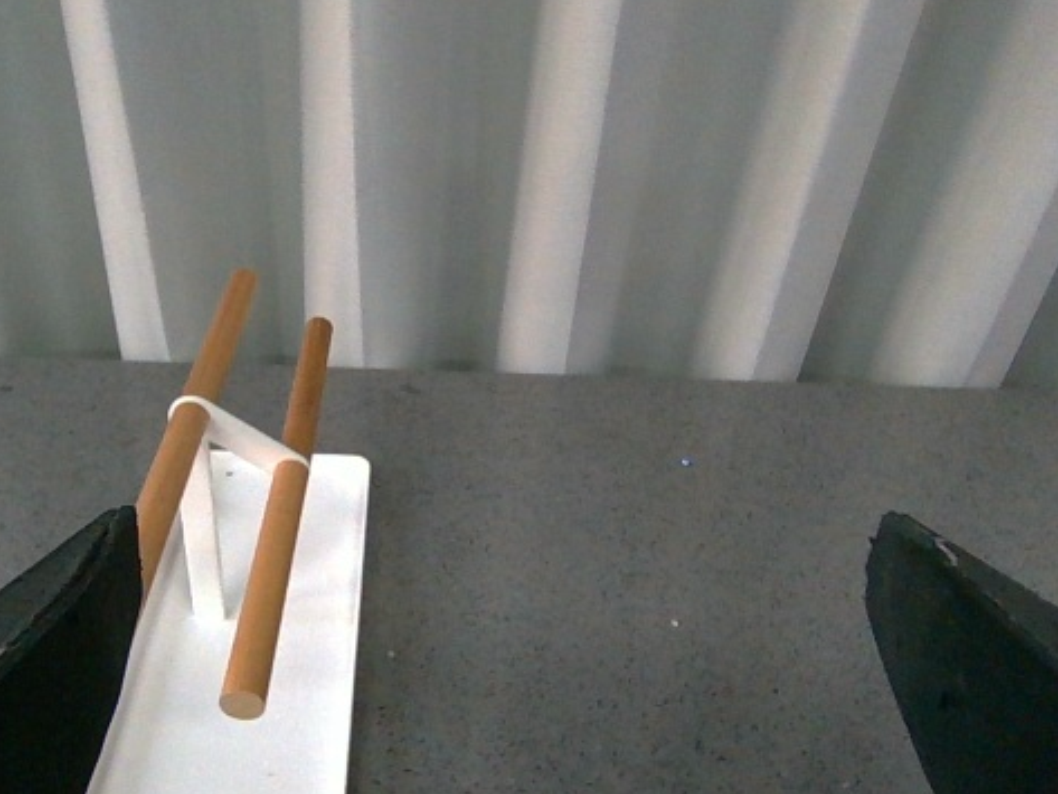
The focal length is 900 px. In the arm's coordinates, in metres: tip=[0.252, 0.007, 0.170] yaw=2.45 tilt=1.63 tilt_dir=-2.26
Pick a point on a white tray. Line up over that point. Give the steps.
White tray: pixel (195, 783)
Where the gripper would land: below the picture
Offset right in the picture ≈ -0.096 m
Offset up in the picture ≈ 0.175 m
Picture right, in the arm's axes = (cos(yaw), sin(yaw)) = (cos(2.45), sin(2.45)) = (-0.770, 0.638)
Picture up, in the arm's axes = (-sin(yaw), cos(yaw)) = (-0.638, -0.770)
Move = offset right * picture right + offset up * picture up = -0.096 * (-0.770, 0.638) + 0.175 * (-0.638, -0.770) = (-0.038, -0.196) m
Goal = tip + move = (0.252, 0.007) + (-0.038, -0.196) = (0.214, -0.189) m
Distance to move = sqrt((-0.038)^2 + (-0.196)^2) = 0.200 m
Lined up already (within 0.02 m)? 0.200 >= 0.02, so no
